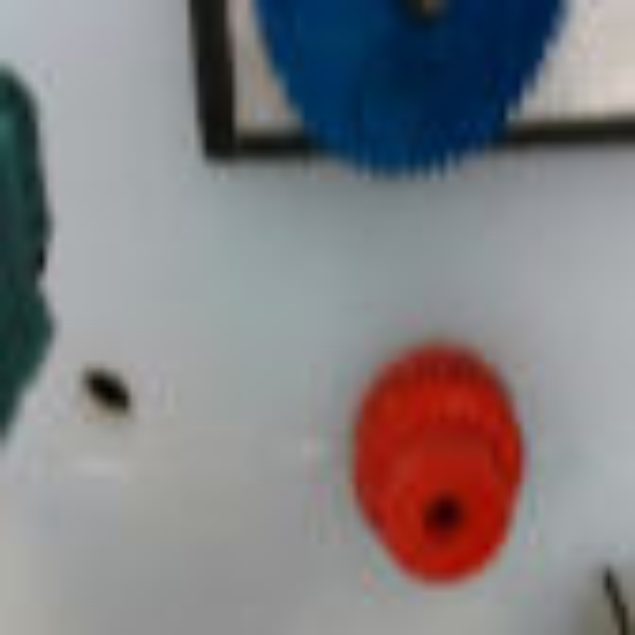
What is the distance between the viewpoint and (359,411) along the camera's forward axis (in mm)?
312

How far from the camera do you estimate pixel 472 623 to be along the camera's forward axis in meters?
0.37

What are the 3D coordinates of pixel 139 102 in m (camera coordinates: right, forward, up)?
(-0.088, 0.261, 0.105)

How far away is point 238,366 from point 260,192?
9.3 cm

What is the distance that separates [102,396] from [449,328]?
19.8 centimetres

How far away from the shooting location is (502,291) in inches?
11.68

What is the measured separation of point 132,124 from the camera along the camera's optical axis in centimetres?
26.5

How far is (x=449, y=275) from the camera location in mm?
292

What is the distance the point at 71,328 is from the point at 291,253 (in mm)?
129

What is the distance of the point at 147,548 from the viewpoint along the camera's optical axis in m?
0.35

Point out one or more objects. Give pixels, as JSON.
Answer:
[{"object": "red gear", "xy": [434, 449]}, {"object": "blue gear", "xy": [411, 86]}]

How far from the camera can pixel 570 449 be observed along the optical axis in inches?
12.96

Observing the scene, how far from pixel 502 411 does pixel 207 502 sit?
18.1cm

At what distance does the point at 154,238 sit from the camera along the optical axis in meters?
0.28

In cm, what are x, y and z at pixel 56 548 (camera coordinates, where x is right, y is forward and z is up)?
(-18.0, 35.3, -15.7)
